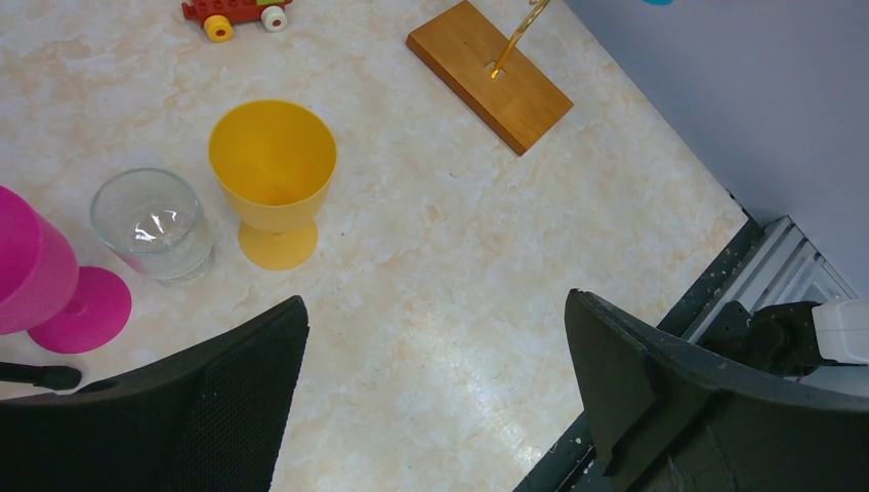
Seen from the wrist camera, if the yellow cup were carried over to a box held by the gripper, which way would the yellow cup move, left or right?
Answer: right
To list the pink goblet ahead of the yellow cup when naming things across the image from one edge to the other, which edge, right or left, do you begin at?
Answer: left
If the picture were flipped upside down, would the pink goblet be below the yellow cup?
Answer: no
